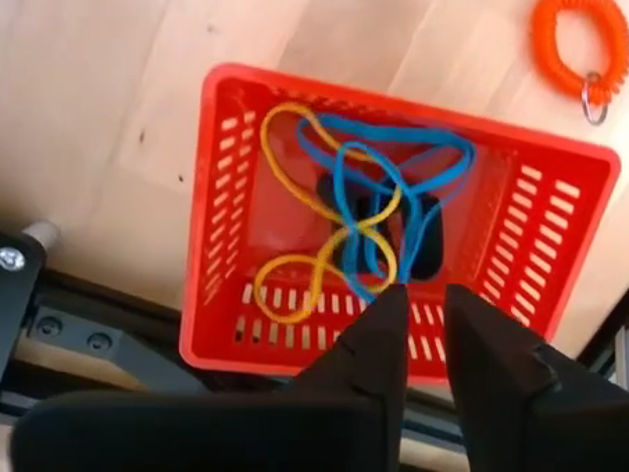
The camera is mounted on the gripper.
remaining end effector advance to the red tray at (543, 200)? I need it in millimetres.
~100 mm
Distance the end effector must still advance to come level with the black clip? I need it in millimetres.
~101 mm
To get my fingers lined up with the red tray, which way and how far do I move sideways? I need it in millimetres.
right: 63 mm
